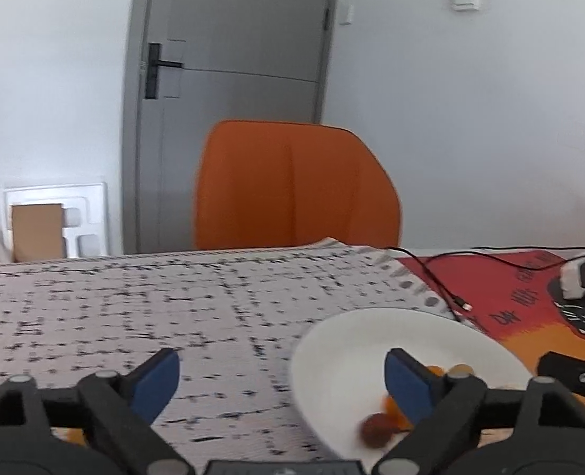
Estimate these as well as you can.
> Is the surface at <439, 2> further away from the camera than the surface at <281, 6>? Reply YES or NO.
NO
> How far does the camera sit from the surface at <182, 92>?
The surface at <182, 92> lies at roughly 1.52 meters from the camera.
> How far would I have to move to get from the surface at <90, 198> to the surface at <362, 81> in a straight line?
Measured point to point, the surface at <90, 198> and the surface at <362, 81> are 1.21 meters apart.
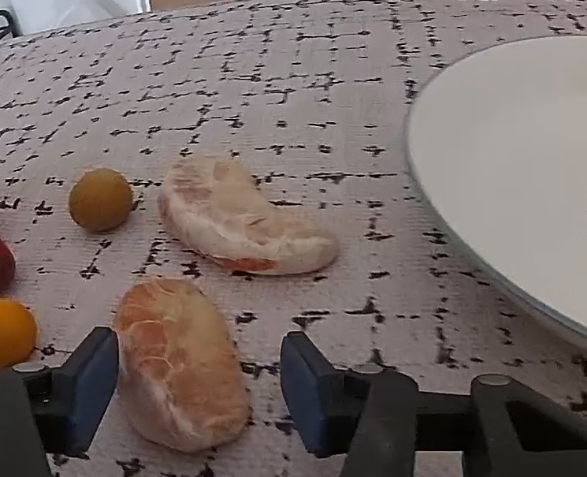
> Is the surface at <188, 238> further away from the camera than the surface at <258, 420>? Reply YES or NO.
YES
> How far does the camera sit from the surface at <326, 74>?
The surface at <326, 74> lies at roughly 0.33 meters from the camera.
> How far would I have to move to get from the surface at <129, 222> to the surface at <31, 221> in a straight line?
Measured point to point, the surface at <129, 222> and the surface at <31, 221> are 0.05 meters apart.
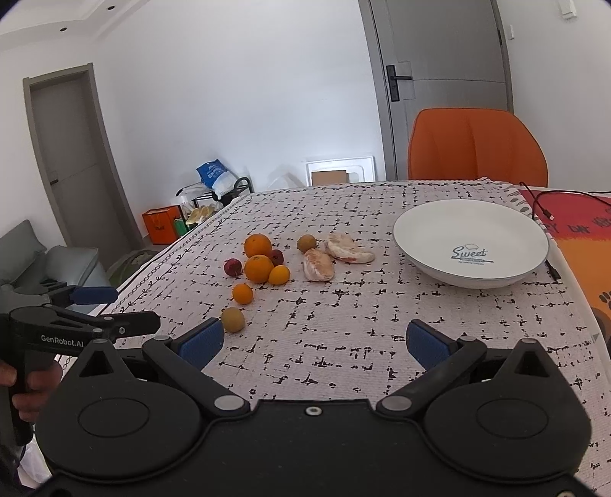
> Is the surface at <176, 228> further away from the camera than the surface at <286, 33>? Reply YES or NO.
YES
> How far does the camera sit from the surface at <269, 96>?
The surface at <269, 96> lies at roughly 1.73 meters from the camera.
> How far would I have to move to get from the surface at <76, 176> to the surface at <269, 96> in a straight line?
Measured point to point, the surface at <76, 176> and the surface at <269, 96> are 1.89 meters apart.
